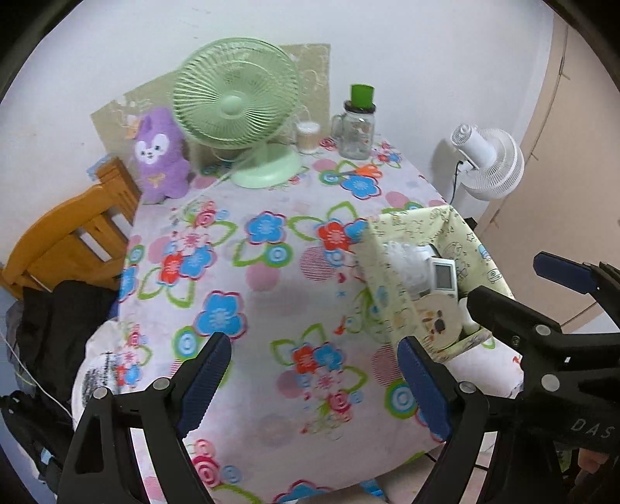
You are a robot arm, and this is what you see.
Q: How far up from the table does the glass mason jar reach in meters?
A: ~0.125 m.
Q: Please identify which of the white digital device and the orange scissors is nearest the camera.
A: The white digital device.
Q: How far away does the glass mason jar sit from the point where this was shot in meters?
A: ~0.469 m.
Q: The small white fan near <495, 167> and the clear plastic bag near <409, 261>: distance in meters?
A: ~0.624 m.
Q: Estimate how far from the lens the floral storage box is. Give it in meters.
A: ~0.335 m.
